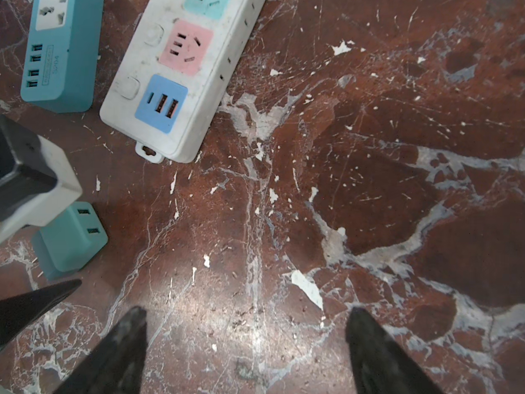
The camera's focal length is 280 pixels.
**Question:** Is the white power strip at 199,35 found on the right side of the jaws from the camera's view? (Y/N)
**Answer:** N

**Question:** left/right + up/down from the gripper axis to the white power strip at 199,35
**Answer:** left: 2.9 centimeters, up: 6.9 centimeters

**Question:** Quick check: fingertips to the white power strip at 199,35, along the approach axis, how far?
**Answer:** 16.1 centimeters

